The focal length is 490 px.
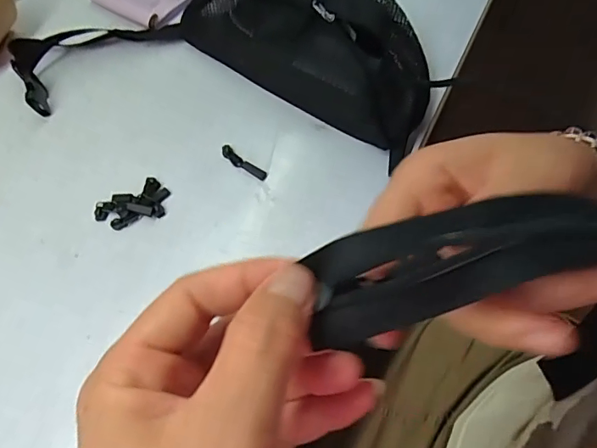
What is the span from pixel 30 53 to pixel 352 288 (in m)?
0.501

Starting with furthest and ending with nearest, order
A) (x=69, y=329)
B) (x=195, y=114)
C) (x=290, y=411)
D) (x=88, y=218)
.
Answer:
(x=195, y=114) > (x=88, y=218) > (x=69, y=329) > (x=290, y=411)

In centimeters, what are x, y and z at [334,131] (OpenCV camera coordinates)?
(3.6, -9.2, 48.2)

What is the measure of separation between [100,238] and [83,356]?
106 mm

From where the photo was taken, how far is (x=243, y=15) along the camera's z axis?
1.635 ft

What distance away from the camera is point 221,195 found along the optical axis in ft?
1.507

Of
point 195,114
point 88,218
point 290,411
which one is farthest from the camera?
point 195,114

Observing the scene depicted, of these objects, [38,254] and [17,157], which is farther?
[17,157]

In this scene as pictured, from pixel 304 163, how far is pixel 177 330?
0.325 m

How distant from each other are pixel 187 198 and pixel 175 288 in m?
0.297

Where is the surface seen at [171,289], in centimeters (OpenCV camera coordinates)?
(-4.4, 2.3, 16.8)

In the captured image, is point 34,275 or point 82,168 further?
point 82,168

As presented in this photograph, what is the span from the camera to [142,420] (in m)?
0.136

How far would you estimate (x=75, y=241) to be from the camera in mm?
436

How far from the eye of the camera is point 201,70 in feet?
1.722

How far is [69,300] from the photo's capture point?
41.1 cm

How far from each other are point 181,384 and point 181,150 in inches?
13.86

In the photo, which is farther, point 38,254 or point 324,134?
point 324,134

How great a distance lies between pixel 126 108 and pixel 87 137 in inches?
1.94

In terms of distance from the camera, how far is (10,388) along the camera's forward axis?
0.380 meters

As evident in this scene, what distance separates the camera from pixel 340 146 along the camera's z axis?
18.72 inches

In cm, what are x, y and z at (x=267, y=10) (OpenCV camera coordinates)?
(-3.1, -21.0, 48.1)

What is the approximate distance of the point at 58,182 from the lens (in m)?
0.467
